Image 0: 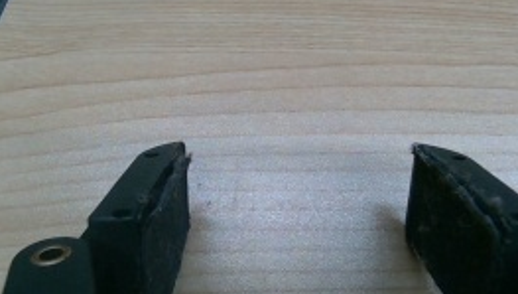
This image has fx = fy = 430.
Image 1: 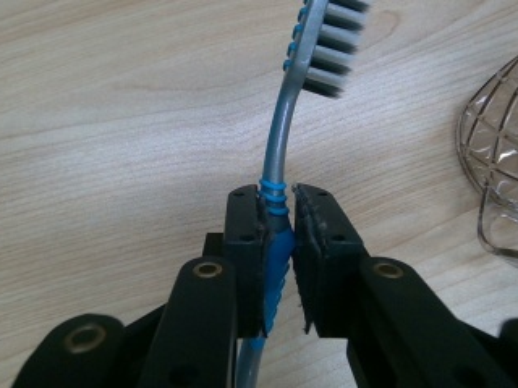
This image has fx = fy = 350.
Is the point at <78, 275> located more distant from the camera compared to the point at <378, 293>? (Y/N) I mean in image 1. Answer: Y
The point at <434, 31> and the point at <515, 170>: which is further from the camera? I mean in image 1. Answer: The point at <434, 31>
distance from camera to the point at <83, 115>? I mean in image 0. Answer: About 0.125 m
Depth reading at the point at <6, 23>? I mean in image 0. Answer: About 0.145 m
